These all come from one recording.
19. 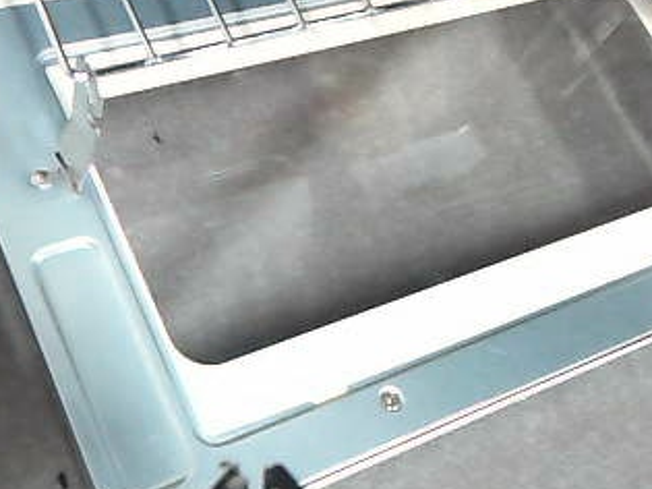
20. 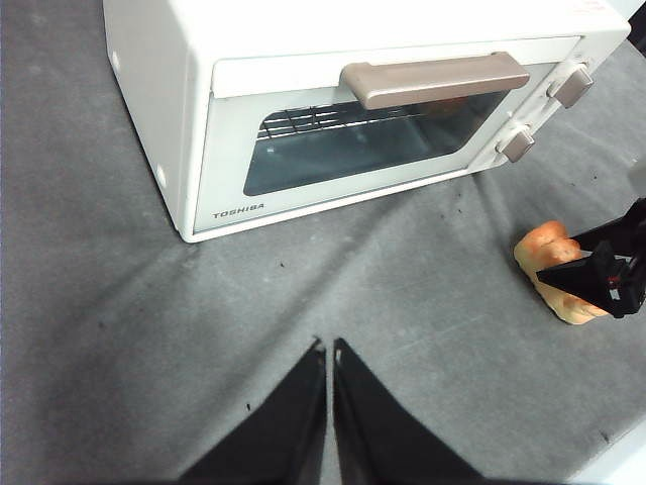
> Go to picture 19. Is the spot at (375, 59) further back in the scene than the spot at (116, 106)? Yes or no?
Yes
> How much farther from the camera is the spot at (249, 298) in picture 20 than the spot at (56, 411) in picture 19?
4.4 in
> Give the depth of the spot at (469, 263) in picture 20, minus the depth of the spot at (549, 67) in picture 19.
2.6 in
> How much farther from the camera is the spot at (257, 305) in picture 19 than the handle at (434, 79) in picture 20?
1.6 in
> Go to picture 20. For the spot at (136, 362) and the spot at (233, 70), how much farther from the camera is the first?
4.0 in
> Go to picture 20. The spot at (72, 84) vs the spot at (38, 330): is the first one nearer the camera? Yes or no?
No
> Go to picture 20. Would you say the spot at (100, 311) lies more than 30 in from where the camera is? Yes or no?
No
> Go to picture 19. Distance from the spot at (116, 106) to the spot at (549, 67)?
7.3 in
